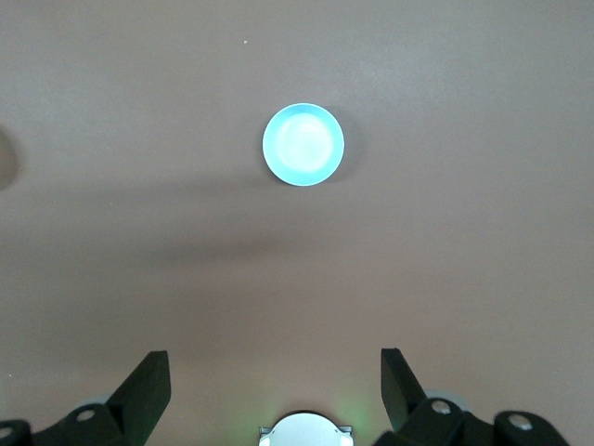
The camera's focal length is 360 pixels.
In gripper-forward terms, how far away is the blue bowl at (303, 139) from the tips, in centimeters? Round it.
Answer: 42 centimeters
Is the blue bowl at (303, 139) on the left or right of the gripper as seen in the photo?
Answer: right
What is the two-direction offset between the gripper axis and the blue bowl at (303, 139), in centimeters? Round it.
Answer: 2 centimeters right and 14 centimeters up
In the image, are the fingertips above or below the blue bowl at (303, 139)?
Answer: below
